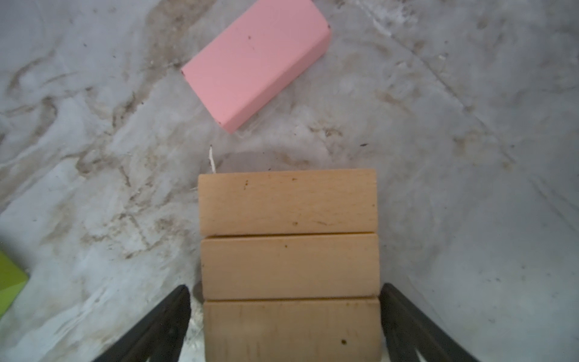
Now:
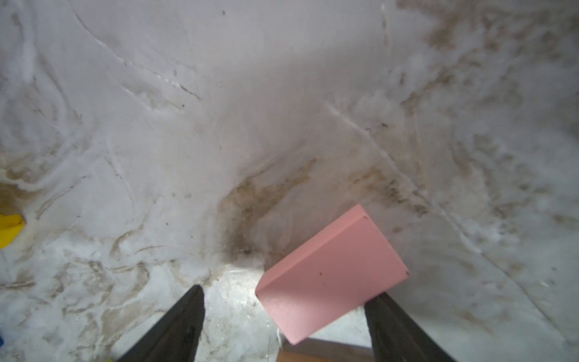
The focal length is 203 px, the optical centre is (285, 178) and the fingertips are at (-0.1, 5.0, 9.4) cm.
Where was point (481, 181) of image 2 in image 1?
out of view
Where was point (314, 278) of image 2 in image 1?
[242, 43]
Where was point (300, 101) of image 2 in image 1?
out of view
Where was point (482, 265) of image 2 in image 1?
[393, 47]
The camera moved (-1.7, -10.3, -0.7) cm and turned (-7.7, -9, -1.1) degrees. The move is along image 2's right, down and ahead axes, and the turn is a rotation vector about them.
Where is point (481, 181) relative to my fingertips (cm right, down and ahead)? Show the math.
Match in image 1: out of view, so can't triangulate
Estimated depth ≈ 8.2 cm
Right of the camera = (x - centre x) × depth / focal length = (481 - 285) × 8.2 / 203 = 7.9 cm
Down from the camera = (y - centre y) × depth / focal length = (181 - 178) × 8.2 / 203 = 0.1 cm
From the fingertips = (right, down, depth) - fingertips = (7.9, 0.1, 8.2) - (-0.1, 5.0, 9.4) = (8.0, -4.9, -1.2) cm
Between the fingers? no
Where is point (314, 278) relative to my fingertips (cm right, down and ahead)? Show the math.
Match in image 1: (242, 43)
Lens distortion: small
Without the rotation = (242, 43) rotated by (7.7, 9, 1.1) degrees = (275, 2)
Disparity in y = 2 - 278 = -276 px
Pixels from centre = 2 - 178 = -176 px
Depth = (focal length × move down - pixels from centre × move ahead) / disparity = (203 × (-10.3) - (-176) × (-0.7)) / (-276) = (-2090.9 - 123.2) / (-276) = -2214.1 / (-276) = 8.0 cm
Right of the camera ≈ 1.1 cm
Down from the camera ≈ 3.7 cm
From the fingertips = (right, down, depth) - fingertips = (1.1, 3.7, 8.0) - (-0.1, 5.0, 9.4) = (1.2, -1.3, -1.4) cm
Between the fingers? no
